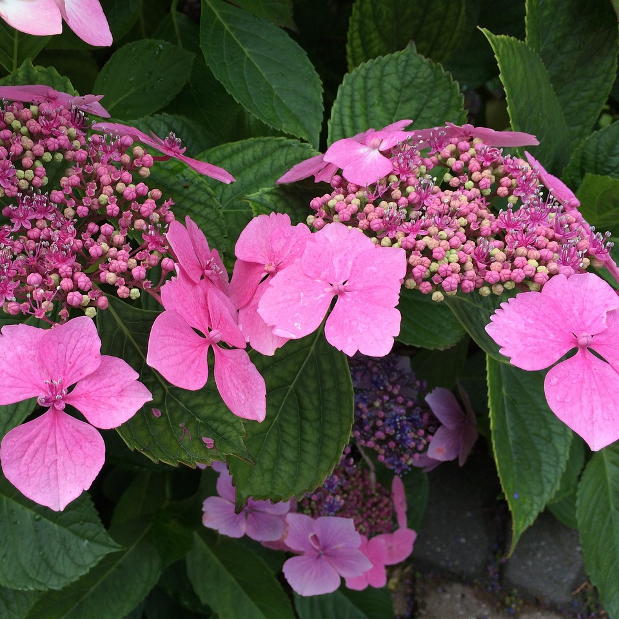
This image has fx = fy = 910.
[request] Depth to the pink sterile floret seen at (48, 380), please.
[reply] 8.3 in
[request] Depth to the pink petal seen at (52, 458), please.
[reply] 8.2 in
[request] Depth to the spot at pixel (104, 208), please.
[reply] 9.4 in
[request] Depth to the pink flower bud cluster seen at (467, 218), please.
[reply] 9.2 in
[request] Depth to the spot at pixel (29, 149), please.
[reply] 9.4 in
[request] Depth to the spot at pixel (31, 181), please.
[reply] 9.4 in
